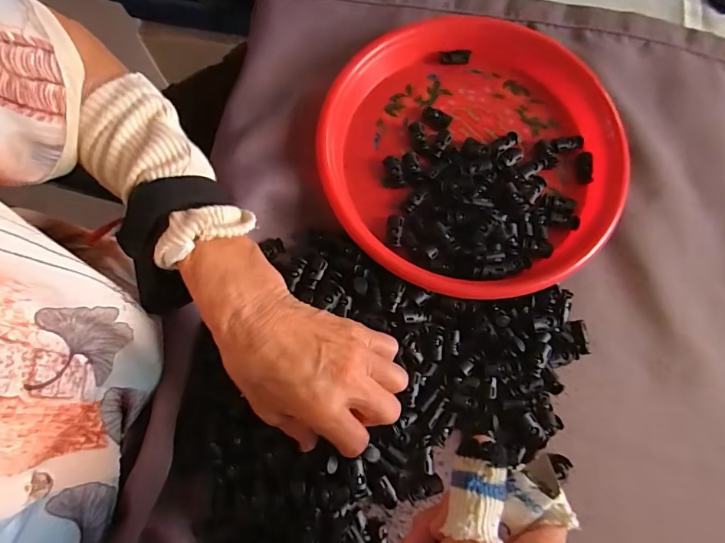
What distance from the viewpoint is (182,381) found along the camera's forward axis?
0.314 meters

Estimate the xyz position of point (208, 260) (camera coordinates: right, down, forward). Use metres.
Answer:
(-0.088, -0.007, 0.249)

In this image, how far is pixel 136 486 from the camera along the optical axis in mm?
283

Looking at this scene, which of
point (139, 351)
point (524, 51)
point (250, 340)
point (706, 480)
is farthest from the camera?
point (524, 51)

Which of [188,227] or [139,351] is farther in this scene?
[139,351]

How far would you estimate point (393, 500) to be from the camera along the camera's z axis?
0.996ft

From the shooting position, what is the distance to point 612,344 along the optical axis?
1.126 ft

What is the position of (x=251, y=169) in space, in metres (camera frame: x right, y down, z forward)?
(-0.092, -0.086, 0.365)

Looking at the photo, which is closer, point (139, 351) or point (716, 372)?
point (139, 351)

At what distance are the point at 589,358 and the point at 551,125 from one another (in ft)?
0.683

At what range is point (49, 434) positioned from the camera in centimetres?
21.9

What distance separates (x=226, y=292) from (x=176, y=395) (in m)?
0.116

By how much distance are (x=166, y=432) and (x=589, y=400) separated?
1.040ft

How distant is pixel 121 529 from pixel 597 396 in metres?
0.348

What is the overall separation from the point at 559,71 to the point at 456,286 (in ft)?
0.723

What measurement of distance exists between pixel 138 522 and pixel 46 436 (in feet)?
0.347

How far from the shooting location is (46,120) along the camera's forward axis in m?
0.231

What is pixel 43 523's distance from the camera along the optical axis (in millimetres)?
232

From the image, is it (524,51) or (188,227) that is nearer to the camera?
(188,227)

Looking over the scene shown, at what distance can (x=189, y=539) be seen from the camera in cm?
29.4

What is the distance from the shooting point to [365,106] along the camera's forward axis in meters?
0.391

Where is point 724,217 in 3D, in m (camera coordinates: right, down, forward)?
(0.320, -0.048, 0.372)

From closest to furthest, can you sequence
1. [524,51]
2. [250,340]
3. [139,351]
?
[250,340]
[139,351]
[524,51]
